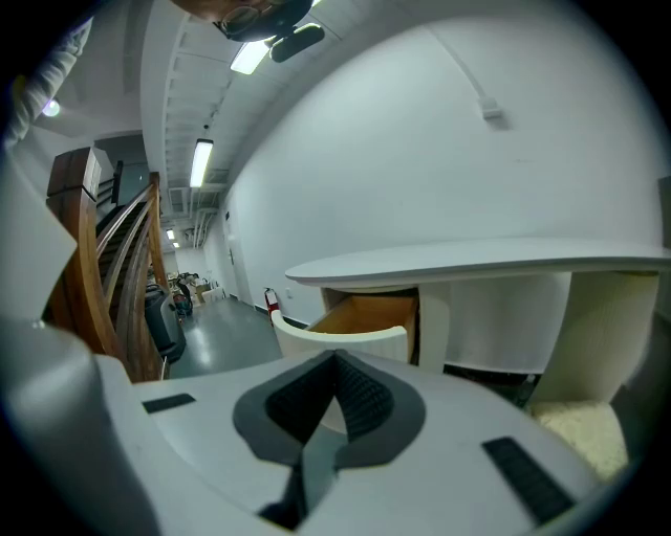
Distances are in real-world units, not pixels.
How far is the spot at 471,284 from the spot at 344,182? Around 87 cm
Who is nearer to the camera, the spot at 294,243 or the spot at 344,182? The spot at 344,182
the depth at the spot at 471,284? Around 57 cm
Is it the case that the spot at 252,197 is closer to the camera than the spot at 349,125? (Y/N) N
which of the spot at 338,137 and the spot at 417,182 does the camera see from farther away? The spot at 338,137
